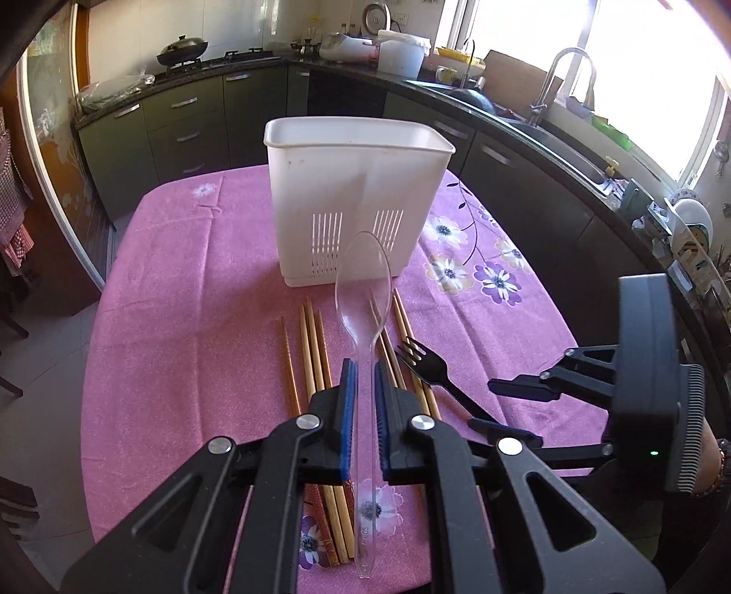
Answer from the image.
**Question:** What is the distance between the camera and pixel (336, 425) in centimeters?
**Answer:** ~7.9 centimeters

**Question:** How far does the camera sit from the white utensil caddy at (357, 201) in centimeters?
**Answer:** ~21.1 centimeters

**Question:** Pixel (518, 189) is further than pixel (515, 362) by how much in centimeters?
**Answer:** ~37.4 centimeters

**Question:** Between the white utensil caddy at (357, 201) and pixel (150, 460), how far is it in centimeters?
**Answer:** ~28.2 centimeters

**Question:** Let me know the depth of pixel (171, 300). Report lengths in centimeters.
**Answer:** ~25.4 centimeters

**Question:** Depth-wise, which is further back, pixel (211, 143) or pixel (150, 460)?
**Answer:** Pixel (211, 143)

